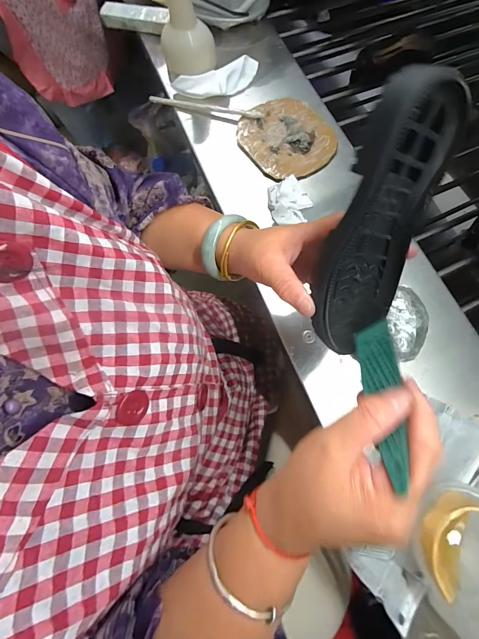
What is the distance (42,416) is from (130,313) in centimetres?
8.1

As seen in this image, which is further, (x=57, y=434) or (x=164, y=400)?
(x=164, y=400)

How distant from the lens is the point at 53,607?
0.753 ft

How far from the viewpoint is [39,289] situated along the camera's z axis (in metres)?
0.24

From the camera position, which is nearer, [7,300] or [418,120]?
[418,120]

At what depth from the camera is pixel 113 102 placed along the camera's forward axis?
3.965ft

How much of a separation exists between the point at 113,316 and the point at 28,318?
51 millimetres

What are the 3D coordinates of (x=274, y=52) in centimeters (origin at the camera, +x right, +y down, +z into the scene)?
(7.0, -52.8, 56.3)

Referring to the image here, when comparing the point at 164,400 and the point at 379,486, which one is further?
the point at 164,400

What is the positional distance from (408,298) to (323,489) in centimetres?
26.0

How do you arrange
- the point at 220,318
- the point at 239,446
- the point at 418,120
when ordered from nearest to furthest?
the point at 418,120 < the point at 239,446 < the point at 220,318

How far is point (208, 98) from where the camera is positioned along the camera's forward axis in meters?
0.53

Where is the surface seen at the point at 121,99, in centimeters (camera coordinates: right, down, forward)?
(-42.9, -83.9, 120.1)

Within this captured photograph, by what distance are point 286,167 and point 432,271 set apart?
10.78 inches

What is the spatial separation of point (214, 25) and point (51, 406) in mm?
670

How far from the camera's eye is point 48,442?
0.24m

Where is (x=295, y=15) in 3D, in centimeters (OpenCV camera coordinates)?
(12.2, -65.8, 59.3)

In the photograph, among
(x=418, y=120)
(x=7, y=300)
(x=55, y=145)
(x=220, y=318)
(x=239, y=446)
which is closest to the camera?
(x=418, y=120)

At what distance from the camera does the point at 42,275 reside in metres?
0.23

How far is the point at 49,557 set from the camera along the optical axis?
236 millimetres

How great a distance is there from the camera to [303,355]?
0.43 m

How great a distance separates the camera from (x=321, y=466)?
195 mm
